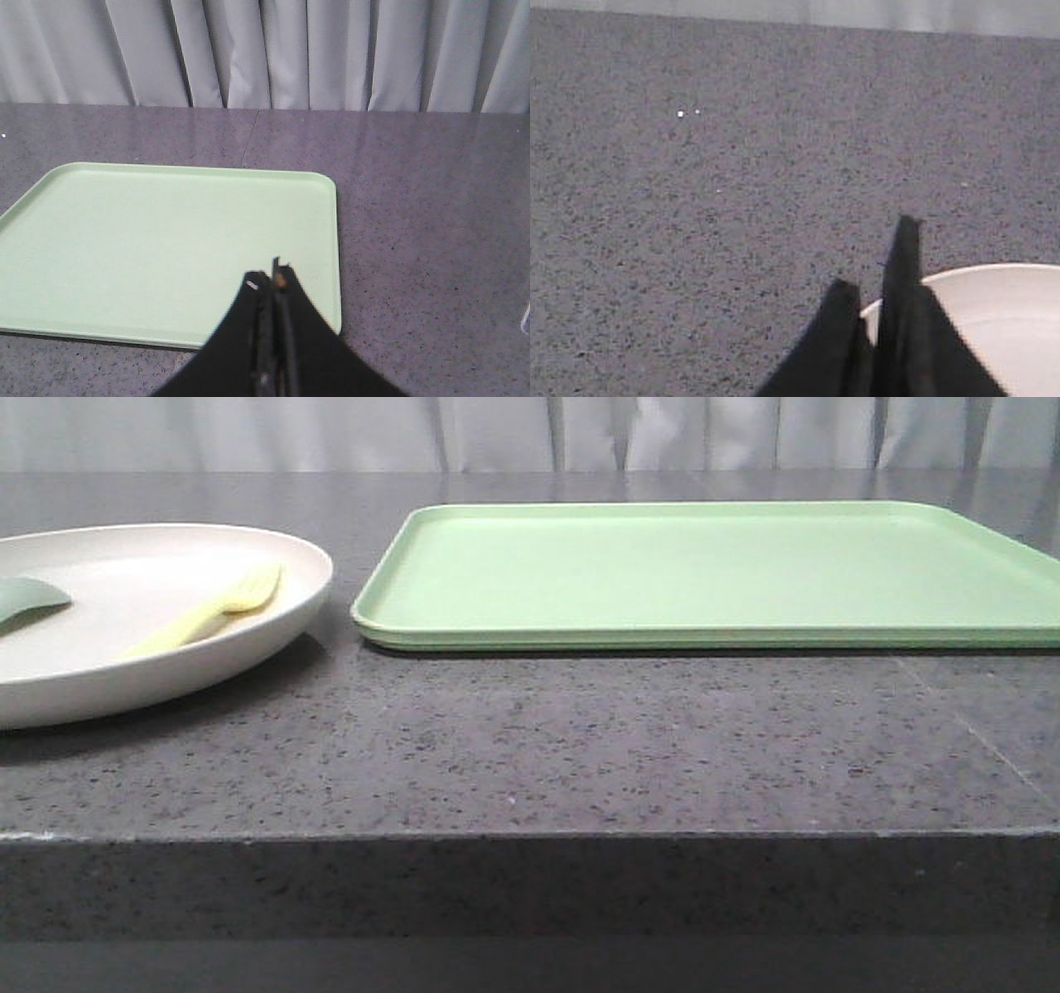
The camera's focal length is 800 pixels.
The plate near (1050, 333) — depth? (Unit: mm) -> 385 mm.
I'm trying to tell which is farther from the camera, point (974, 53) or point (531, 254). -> Point (974, 53).
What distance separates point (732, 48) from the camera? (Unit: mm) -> 686 mm.
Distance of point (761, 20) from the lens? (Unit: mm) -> 740 mm.
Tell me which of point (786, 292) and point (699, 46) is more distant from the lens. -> Point (699, 46).
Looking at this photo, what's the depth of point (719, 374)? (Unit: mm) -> 378 mm.
